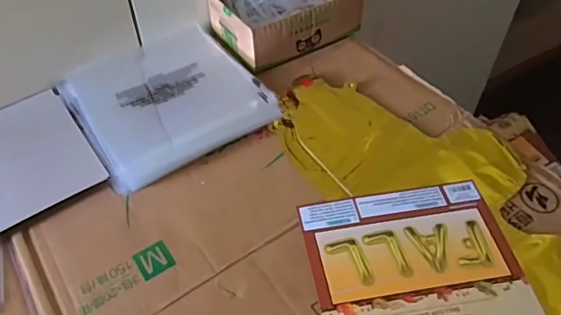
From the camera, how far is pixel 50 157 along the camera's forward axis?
1.868ft

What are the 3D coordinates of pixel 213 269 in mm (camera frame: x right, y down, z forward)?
(-66, 109, 491)

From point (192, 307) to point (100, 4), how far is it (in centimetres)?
44.5

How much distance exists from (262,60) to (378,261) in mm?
310

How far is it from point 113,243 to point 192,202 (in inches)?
3.62

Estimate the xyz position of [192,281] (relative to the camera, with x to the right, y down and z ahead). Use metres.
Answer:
(-0.084, 0.118, 0.482)

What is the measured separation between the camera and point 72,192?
0.55 metres

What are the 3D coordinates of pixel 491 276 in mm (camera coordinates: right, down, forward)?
(196, 110, 488)

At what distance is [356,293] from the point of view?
1.558 feet

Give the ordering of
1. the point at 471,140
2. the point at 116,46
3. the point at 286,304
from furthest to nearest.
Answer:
the point at 116,46, the point at 471,140, the point at 286,304

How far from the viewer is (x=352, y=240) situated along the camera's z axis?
50.7 cm

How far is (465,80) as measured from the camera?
5.384 feet

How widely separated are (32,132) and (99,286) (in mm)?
233

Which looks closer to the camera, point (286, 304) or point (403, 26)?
point (286, 304)

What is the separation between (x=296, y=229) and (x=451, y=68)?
4.281 feet

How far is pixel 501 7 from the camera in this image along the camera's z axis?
147.3 cm

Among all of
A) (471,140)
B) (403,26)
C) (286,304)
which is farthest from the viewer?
(403,26)

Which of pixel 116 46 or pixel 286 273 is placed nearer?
pixel 286 273

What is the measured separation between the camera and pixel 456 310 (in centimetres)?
46.7

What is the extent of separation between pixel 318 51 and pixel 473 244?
0.34m

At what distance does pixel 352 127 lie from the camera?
0.60 meters

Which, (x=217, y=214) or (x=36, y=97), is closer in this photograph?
(x=217, y=214)

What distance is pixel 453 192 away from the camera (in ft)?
1.79
